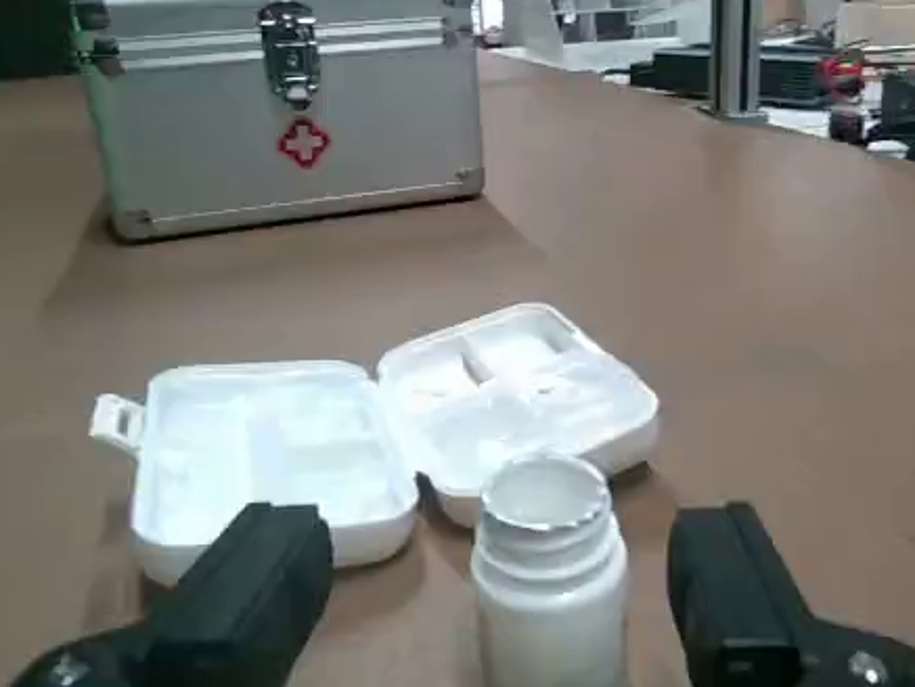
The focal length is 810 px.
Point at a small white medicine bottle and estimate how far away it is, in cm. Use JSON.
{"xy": [549, 597], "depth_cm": 15.7}
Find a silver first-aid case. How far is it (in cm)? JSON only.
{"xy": [275, 93], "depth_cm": 51.9}
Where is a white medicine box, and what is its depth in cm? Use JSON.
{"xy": [377, 430], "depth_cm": 27.0}
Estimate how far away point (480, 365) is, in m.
0.311
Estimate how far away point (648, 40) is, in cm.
156.7
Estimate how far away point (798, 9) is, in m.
1.759
